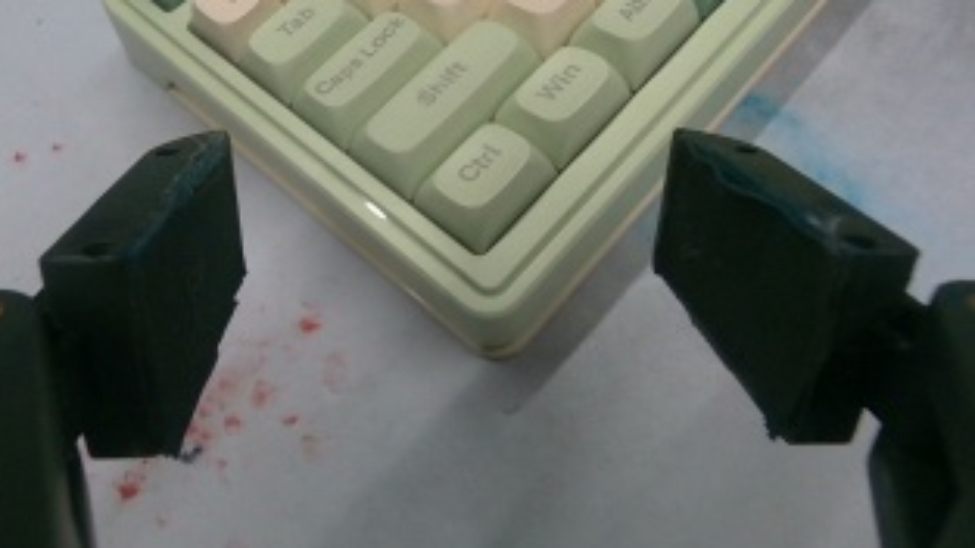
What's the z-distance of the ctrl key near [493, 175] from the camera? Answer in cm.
12.5 cm
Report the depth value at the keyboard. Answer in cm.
14.6 cm
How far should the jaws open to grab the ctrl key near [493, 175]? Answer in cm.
2.3 cm
